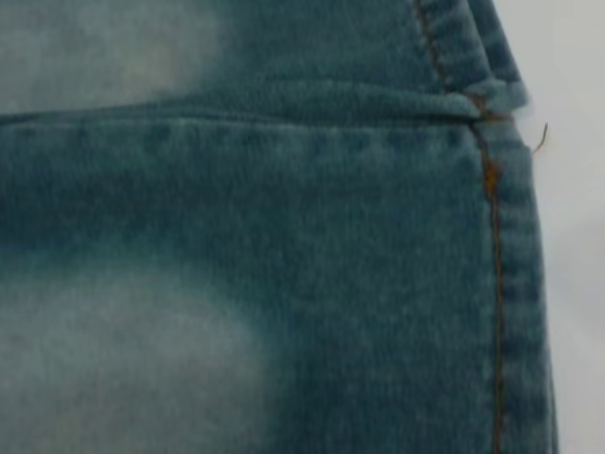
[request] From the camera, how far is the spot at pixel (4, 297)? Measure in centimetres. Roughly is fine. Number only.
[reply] 27
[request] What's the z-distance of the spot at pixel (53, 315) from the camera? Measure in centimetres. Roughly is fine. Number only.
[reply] 26
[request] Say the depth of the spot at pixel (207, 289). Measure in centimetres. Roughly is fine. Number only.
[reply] 26
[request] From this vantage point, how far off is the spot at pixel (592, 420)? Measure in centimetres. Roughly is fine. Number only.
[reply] 23
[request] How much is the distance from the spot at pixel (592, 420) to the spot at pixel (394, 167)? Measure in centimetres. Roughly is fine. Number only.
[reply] 9
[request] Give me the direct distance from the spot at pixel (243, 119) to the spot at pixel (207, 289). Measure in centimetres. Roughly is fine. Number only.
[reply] 5
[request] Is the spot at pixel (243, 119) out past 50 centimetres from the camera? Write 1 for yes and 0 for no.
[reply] 0
